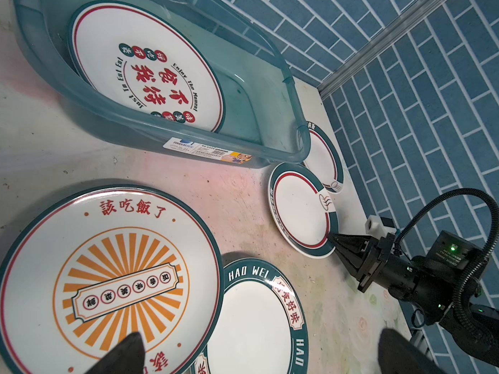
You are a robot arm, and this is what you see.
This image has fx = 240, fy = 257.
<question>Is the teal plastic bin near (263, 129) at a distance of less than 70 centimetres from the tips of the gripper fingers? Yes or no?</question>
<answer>yes</answer>
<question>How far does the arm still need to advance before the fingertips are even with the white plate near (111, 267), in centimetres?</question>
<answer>11.6</answer>
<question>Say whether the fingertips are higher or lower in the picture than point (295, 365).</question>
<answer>higher</answer>
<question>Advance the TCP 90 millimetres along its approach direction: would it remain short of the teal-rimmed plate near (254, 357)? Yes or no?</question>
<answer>yes</answer>
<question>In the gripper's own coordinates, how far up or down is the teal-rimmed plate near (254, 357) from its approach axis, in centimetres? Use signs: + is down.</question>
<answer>21.5</answer>
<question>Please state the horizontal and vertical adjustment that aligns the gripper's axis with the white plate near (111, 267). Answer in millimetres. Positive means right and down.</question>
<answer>-145, 72</answer>
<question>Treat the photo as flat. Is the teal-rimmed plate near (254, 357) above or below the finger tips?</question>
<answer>below</answer>
